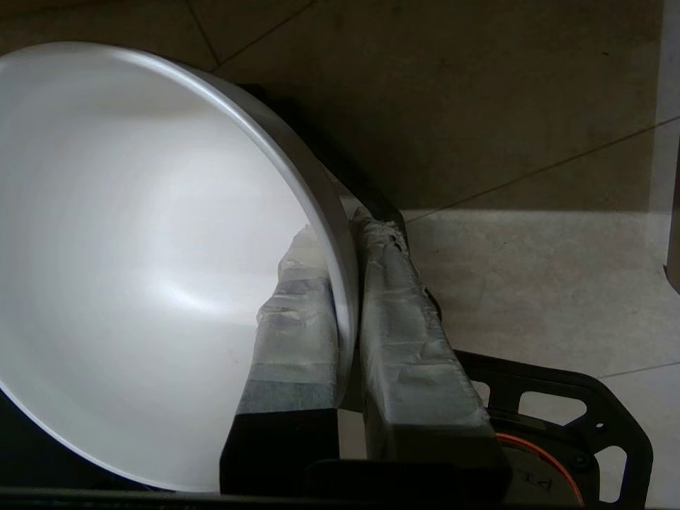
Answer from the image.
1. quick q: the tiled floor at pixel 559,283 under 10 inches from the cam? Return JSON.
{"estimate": false}
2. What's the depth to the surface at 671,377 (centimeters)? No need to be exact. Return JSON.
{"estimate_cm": 71}
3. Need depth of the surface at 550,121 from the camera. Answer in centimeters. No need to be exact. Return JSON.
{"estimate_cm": 60}
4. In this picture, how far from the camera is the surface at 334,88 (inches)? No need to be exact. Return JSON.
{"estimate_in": 26}
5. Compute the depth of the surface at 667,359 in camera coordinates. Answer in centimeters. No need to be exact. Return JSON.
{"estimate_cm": 70}
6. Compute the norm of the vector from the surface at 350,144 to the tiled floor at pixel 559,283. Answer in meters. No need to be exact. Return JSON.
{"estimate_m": 0.37}
